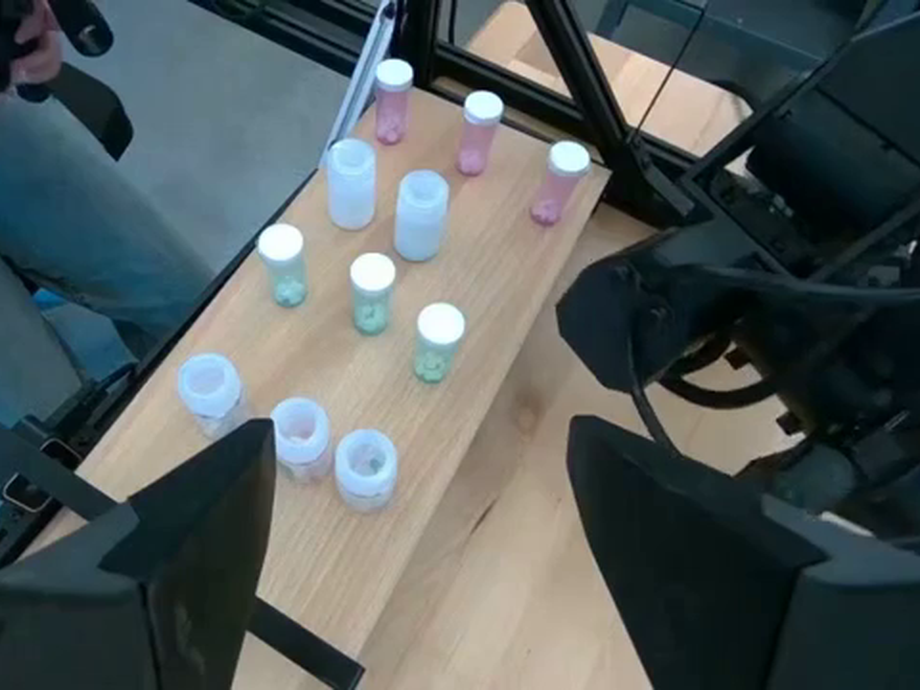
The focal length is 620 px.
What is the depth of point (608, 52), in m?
0.62
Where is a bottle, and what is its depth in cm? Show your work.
Location: (422, 207)
Edge pixels: (397, 215), (445, 215)
Size in pixels = 445 - 397 = 48 px
True size ~ 3.2 cm
Depth = focal length * true size / size in pixels = 620 * 3.2 / 48 = 41.3 cm
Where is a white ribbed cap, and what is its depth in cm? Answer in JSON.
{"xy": [566, 154], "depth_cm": 41.4}
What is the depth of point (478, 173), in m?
0.49
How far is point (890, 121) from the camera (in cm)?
23.9
